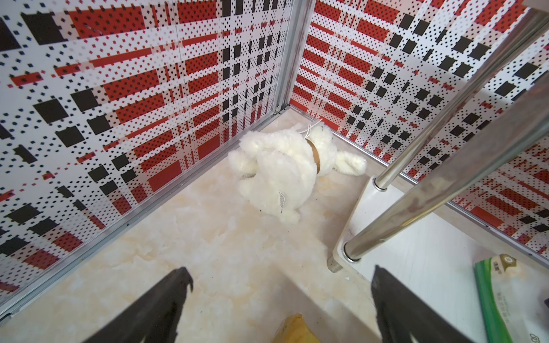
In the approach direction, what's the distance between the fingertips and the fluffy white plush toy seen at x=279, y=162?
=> Approx. 0.206 metres
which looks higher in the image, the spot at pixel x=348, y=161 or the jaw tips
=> The spot at pixel x=348, y=161
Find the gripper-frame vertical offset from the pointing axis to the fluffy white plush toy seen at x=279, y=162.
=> Down: 0.037 metres
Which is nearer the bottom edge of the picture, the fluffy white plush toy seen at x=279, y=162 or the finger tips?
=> The finger tips
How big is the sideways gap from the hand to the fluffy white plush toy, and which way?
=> Right: 0.004 metres
